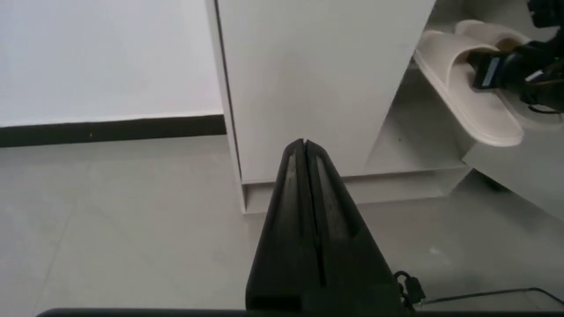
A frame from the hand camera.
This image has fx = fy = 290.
How far are pixel [85, 228] and the slippers near [467, 79] from each other? Measure in inches. Round it.

22 inches

Is pixel [49, 50] further away from the camera than pixel [463, 43]? Answer yes or no.

yes

From this vantage point, how far off is pixel [85, 228]? Measure in inches. Round it.

18 inches

Work out how far the slippers near [467, 79] is from the camera's viewpoint. Measure in inches. Round it.

11 inches

Please give distance of pixel [213, 111] from pixel [366, 47]. Measure in inches. Round it.

14 inches

Do you think pixel [213, 111] or pixel [181, 272] is closer to the camera?

pixel [181, 272]

Camera distance of pixel [485, 129]? Measure in inches. Round it.

10 inches

How far away from the viewer does pixel [366, 47] sit? Measure in inches. Round it.

10 inches

